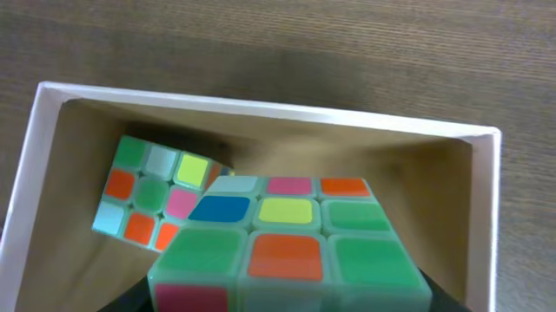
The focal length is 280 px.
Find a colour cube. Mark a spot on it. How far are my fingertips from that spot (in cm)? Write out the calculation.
Where the fingertips would meet: pixel (274, 258), depth ~ 9.5 cm
Colour cube: pixel (161, 177), depth ~ 15.8 cm
Ahead = object depth - fingertip depth = 15.8 - 9.5 = 6.3 cm
Right of the fingertips ~ -6.4 cm
Down from the fingertips ~ -2.2 cm
Straight-line distance = sqrt(ahead**2 + right**2 + down**2) = sqrt(6.3**2 + (-6.4)**2 + (-2.2)**2) = 9.2 cm
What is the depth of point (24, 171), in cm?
11.9
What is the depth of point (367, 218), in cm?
8.3
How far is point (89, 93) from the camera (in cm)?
12.2
